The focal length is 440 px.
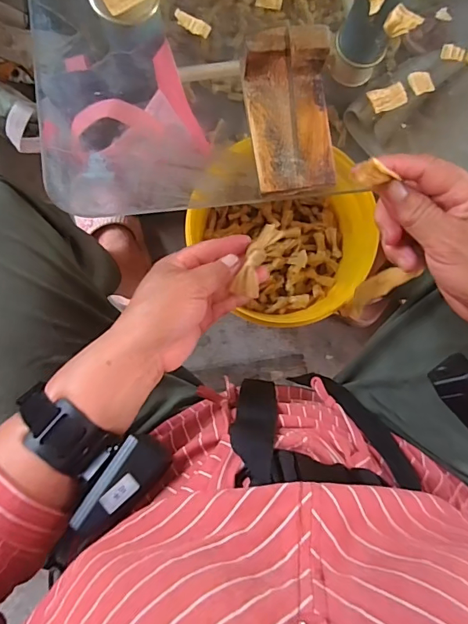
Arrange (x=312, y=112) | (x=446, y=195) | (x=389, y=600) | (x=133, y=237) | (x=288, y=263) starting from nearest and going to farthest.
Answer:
(x=389, y=600) < (x=446, y=195) < (x=312, y=112) < (x=288, y=263) < (x=133, y=237)

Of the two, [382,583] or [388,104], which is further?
[388,104]

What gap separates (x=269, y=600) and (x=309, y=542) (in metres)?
0.044

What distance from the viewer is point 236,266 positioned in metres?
0.365

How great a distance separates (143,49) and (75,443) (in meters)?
0.503

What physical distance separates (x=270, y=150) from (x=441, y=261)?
0.155 metres

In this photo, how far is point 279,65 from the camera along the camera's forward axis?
321mm

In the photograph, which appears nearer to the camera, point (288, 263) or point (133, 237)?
point (288, 263)

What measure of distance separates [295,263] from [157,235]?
29.2 cm

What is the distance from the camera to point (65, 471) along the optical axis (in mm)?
301

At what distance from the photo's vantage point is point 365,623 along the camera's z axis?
7.41 inches

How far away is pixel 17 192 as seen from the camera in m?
0.394

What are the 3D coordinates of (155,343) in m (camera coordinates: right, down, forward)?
(-0.056, 0.022, 0.326)

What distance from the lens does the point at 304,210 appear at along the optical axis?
71.5 cm

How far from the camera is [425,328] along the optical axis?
40.5 centimetres

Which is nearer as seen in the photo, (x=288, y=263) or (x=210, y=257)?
(x=210, y=257)

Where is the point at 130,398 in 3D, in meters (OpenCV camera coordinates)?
(-0.073, 0.061, 0.326)

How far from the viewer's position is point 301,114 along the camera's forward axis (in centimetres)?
33.8

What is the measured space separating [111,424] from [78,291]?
126 mm

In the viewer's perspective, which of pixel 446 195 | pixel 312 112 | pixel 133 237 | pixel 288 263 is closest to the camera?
pixel 446 195

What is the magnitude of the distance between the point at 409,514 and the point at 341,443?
0.240 feet

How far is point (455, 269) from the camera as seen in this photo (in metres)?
0.260

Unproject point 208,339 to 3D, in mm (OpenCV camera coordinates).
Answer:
(-46, 49, 813)
